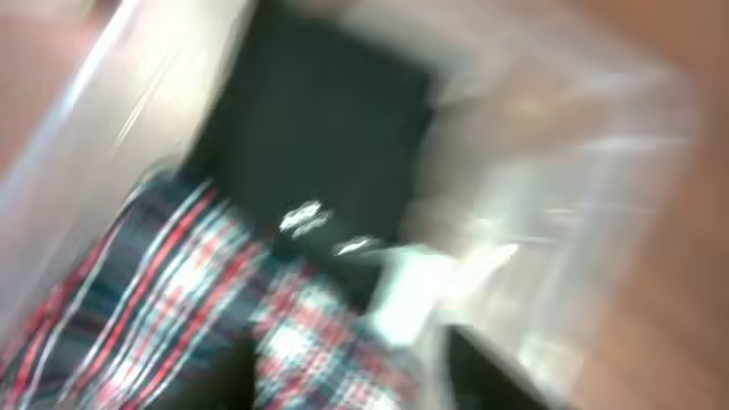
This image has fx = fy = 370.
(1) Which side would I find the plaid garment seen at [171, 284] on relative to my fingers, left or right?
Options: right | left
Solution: left
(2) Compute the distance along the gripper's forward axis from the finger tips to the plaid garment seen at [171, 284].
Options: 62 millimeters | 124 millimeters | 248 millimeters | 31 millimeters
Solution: 124 millimeters
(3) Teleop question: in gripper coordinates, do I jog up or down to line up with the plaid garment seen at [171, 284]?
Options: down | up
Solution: down
